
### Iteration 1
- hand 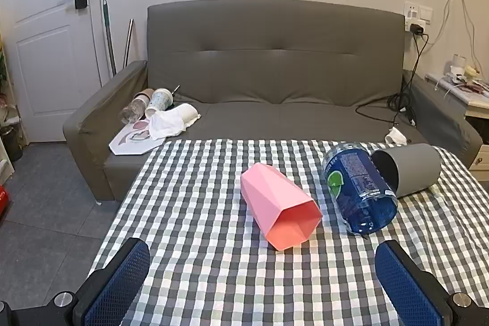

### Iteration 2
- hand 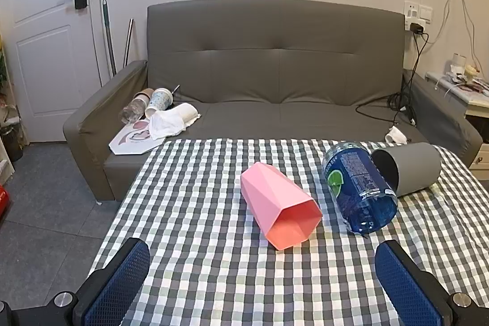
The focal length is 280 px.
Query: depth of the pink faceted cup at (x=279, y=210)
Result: The camera's distance to the pink faceted cup at (x=279, y=210) comes out to 26.1 cm.
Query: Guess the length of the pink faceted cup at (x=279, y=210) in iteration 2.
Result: Taking its longest dimension, the pink faceted cup at (x=279, y=210) in iteration 2 measures about 11.0 cm.
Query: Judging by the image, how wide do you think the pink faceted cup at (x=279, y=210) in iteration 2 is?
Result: The estimated width of the pink faceted cup at (x=279, y=210) in iteration 2 is 5.8 cm.
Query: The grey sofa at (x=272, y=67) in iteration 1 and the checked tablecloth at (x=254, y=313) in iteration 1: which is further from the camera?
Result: Depth comparison of the grey sofa at (x=272, y=67) in iteration 1 and the checked tablecloth at (x=254, y=313) in iteration 1: the farther is the grey sofa.
